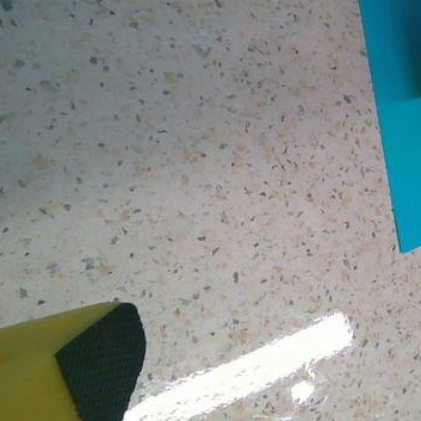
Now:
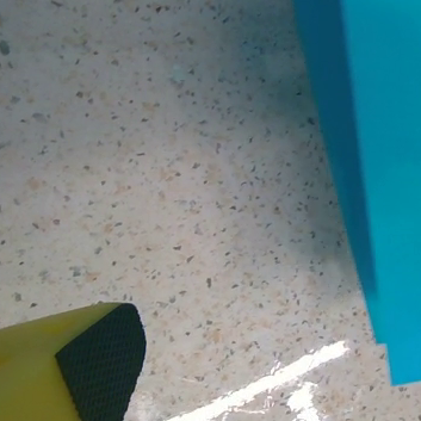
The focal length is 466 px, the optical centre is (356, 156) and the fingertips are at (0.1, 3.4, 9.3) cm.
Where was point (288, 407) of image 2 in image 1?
[318, 413]
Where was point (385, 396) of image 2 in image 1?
[418, 399]
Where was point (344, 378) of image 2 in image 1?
[376, 381]
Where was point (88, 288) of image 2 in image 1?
[103, 282]
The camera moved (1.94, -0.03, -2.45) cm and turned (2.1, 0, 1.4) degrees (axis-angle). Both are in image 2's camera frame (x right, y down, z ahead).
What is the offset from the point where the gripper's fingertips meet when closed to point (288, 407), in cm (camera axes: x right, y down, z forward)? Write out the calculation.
Same point in image 1: (318, 413)
Lens distortion: small
Corrected for the turn = (318, 413) rotated by (-2.1, 0, -1.4) degrees = (324, 437)
Shift in x = 324 − 288 = 36 px
Pixels from centre = 324 − 356 = -32 px
Depth = (focal length × move right − pixels from centre × move ahead) ÷ shift = (466 × 1.94 − (-32) × (-2.45)) ÷ 36 = (904.04 − 78.4) ÷ 36 = 825.64 ÷ 36 = 22.9 cm
Right of the camera = (x − centre x) × depth ÷ focal length = (288 − 356) × 22.9 ÷ 466 = -3.3 cm
Down from the camera = (y − centre y) × depth ÷ focal length = (407 − 156) × 22.9 ÷ 466 = 12.3 cm
From the fingertips = (right, down, depth) − fingertips = (-3.3, 12.3, 22.9) − (0.1, 3.4, 9.3) = (-3.4, 8.9, 13.6) cm
Between the fingers? no
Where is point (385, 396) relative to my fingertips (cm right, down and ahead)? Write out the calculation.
Same point in image 1: (418, 399)
Lens distortion: small
Corrected for the turn = (418, 399) rotated by (-2.1, 0, -1.4) degrees = (425, 420)
Shift in x = 425 − 385 = 40 px
Pixels from centre = 425 − 356 = 69 px
Depth = (focal length × move right − pixels from centre × move ahead) ÷ shift = (466 × 1.94 − 69 × (-2.45)) ÷ 40 = (904.04 − (-169.05)) ÷ 40 = 1073.09 ÷ 40 = 26.8 cm
Right of the camera = (x − centre x) × depth ÷ focal length = (385 − 356) × 26.8 ÷ 466 = 1.7 cm
Down from the camera = (y − centre y) × depth ÷ focal length = (396 − 156) × 26.8 ÷ 466 = 13.8 cm
From the fingertips = (right, down, depth) − fingertips = (1.7, 13.8, 26.8) − (0.1, 3.4, 9.3) = (1.6, 10.4, 17.5) cm
Between the fingers? no
